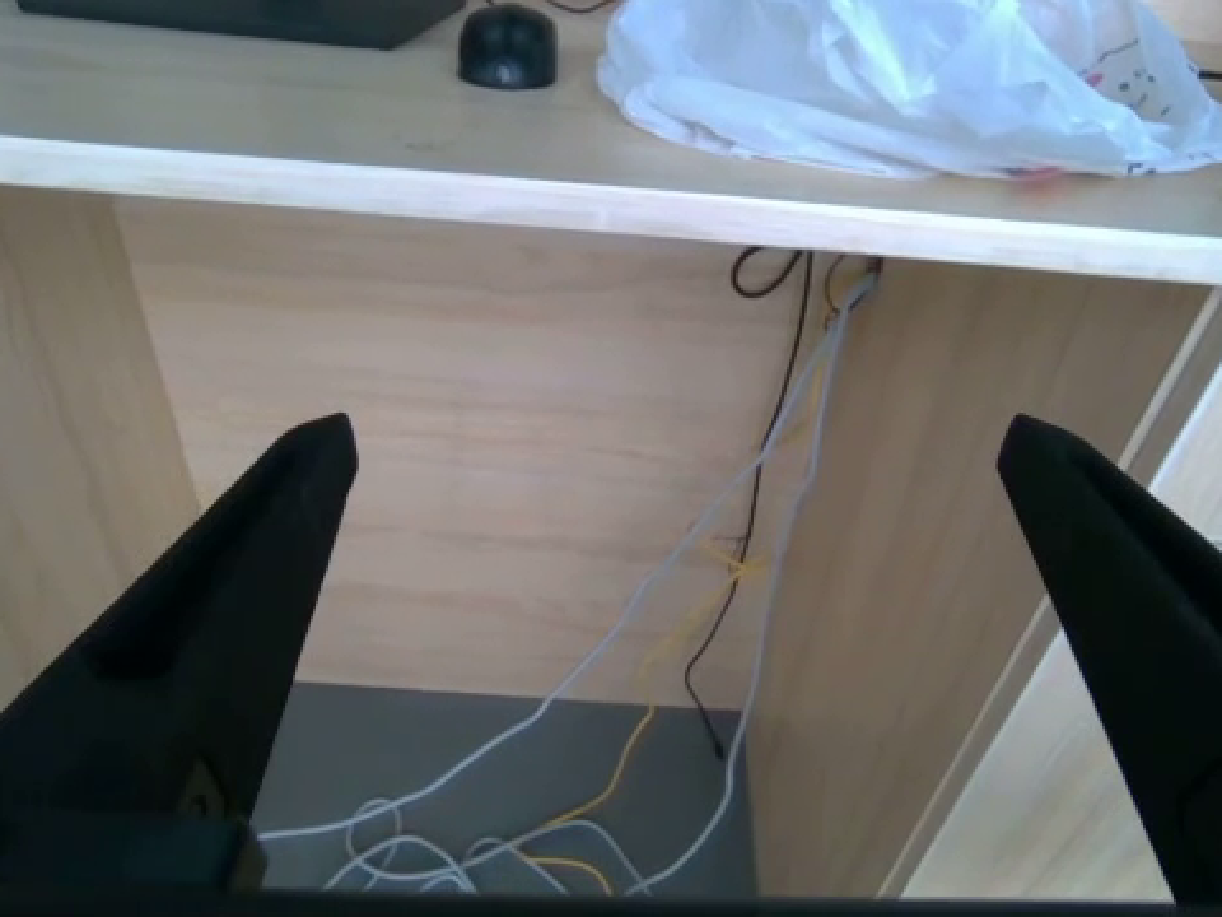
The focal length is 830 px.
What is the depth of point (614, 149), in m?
0.343
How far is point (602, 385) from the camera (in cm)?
89.2
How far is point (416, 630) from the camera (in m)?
1.133
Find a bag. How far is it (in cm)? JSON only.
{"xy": [905, 75], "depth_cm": 28.4}
